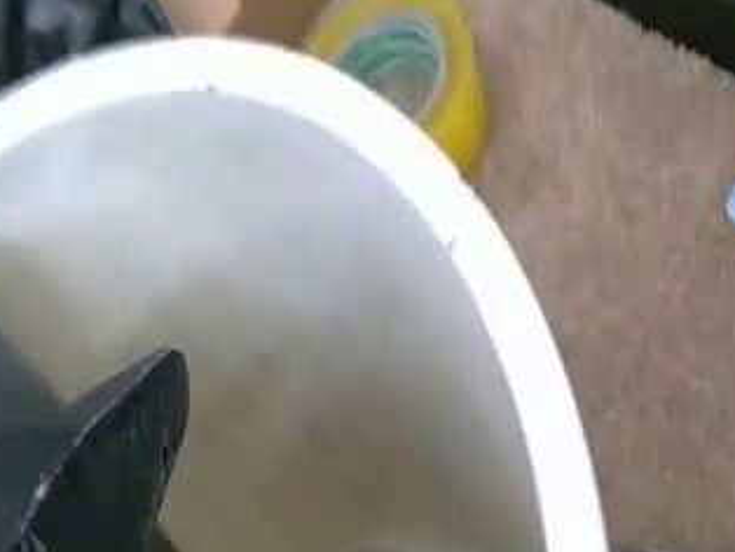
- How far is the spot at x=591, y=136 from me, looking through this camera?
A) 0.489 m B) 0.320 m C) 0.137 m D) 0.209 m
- A)
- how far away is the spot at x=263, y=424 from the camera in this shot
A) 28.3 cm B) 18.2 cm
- A)
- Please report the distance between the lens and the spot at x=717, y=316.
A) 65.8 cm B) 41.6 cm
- B)
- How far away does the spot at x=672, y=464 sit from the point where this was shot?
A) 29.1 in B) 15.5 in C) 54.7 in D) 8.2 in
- B)
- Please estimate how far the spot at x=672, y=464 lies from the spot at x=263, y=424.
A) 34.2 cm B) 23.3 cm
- B)
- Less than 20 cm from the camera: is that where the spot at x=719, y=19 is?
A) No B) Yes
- A)
